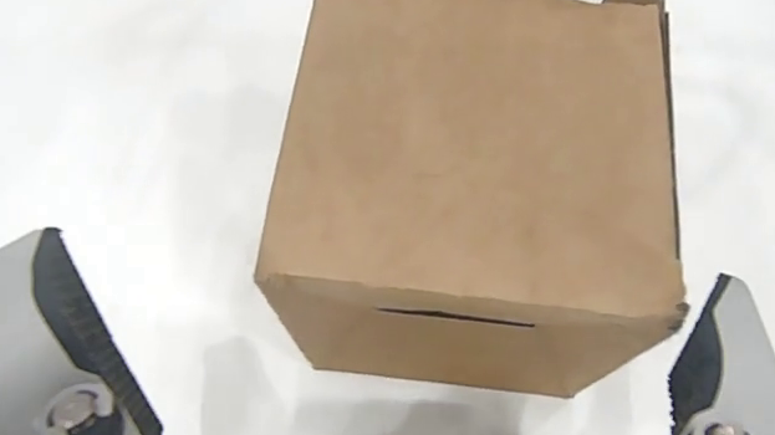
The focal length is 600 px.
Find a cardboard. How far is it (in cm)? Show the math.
Position in the image: (475, 192)
Endpoints: (283, 139), (674, 173)
Size in pixels = √((674 − 283)² + (173 − 139)²) = 392 px
True size ≈ 7.9 cm
Distance from the camera = focal length × true size / size in pixels = 600 × 7.9 / 392 = 12.1 cm
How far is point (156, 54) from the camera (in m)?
0.229
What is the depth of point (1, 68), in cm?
22.4
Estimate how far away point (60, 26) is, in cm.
23.2
